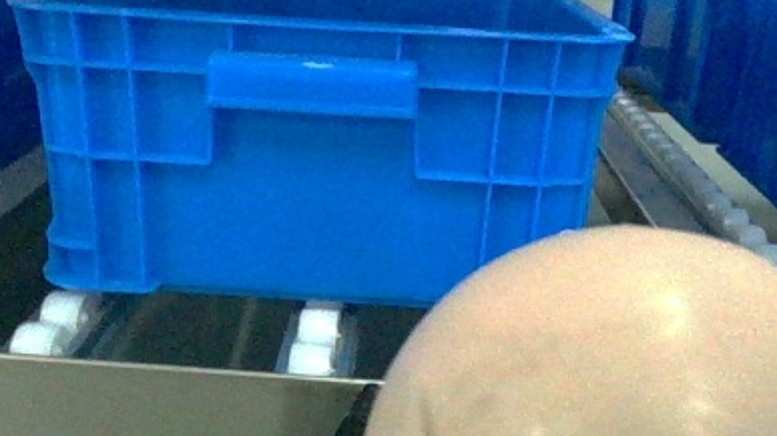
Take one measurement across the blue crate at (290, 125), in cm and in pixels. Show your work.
Physical size ≈ 29.2 cm
Edges: (44, 114), (597, 139)
Size in the image = sqrt((597 - 44)^2 + (139 - 114)^2) = 554 px
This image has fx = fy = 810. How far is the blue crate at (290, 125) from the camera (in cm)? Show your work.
Depth = focal length * physical size / size in the image = 810 * 29.2 / 554 = 42.7 cm
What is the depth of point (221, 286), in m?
0.466
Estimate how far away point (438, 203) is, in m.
0.440
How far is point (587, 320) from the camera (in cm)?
7.9
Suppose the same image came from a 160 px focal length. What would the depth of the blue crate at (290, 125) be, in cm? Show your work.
Depth = focal length * physical size / size in the image = 160 * 29.2 / 554 = 8.4 cm
